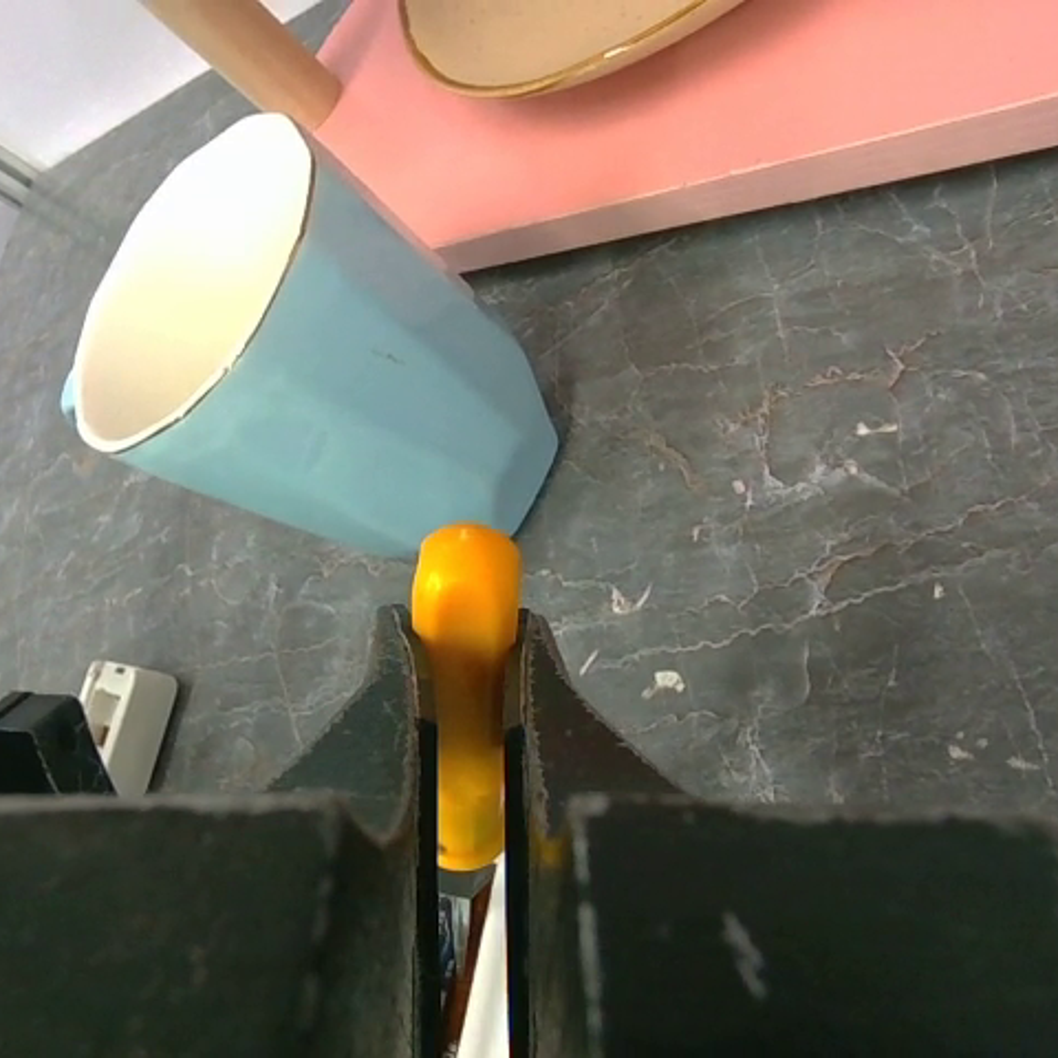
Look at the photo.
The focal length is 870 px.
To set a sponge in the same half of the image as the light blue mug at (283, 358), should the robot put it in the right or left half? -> left
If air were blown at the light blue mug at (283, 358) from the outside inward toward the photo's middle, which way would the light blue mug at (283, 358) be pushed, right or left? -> right
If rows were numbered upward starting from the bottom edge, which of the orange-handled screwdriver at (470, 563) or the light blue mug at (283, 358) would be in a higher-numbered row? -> the light blue mug
